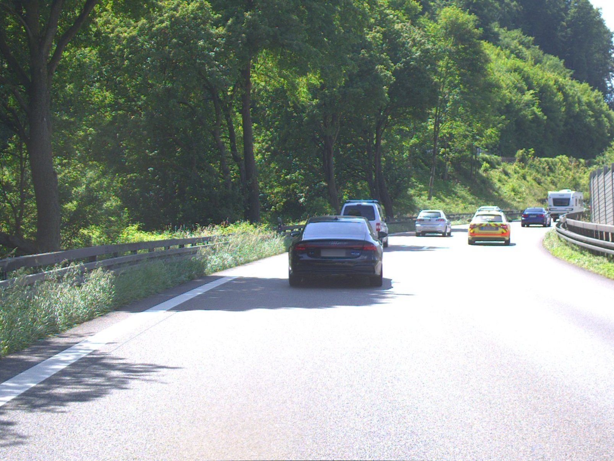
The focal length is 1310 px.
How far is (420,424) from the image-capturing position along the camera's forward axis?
31.3 feet

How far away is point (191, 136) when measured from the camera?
54.0 m

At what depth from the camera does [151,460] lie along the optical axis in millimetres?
7982

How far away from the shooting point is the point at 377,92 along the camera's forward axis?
257 ft

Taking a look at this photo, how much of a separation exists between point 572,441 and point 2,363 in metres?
6.21

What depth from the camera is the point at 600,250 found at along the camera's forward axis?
4278cm

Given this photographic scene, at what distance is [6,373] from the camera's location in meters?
12.3

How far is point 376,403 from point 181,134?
45283mm

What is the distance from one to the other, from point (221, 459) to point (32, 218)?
26.8 m

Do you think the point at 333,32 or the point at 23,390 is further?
the point at 333,32

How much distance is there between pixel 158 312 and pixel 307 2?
37307 mm

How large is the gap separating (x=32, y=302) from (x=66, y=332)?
1404mm

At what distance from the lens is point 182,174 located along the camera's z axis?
2168 inches

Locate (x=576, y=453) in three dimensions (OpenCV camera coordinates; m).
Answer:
(1.74, 1.42, 8.48)

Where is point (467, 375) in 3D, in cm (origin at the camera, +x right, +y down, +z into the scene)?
(152, 136, 1244)

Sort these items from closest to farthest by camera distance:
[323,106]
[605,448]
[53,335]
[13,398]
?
[605,448]
[13,398]
[53,335]
[323,106]

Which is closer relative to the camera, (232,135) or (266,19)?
(266,19)

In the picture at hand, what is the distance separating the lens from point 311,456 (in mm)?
8203

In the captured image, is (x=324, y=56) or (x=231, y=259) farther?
(x=324, y=56)

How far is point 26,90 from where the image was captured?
28988 millimetres

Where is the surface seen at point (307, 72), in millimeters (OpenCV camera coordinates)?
(34, -6470, 54350)

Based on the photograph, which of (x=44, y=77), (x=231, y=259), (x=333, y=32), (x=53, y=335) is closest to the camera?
(x=53, y=335)

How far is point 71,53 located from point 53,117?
184 centimetres
